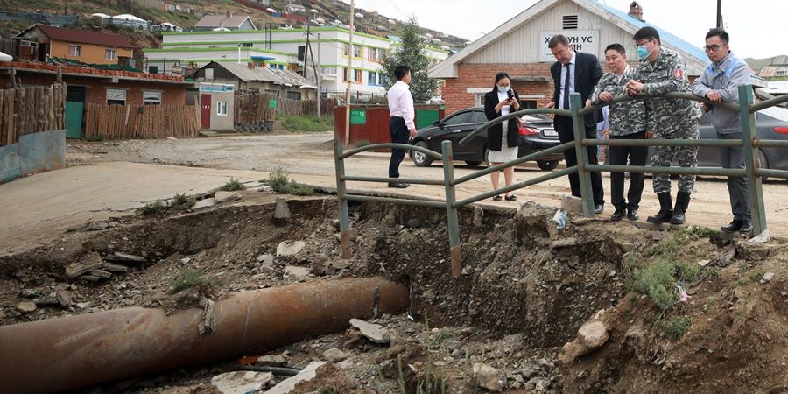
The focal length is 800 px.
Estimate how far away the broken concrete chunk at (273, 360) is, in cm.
729.7
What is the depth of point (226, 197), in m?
10.11
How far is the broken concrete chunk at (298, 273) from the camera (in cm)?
832.0
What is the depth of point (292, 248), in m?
8.80
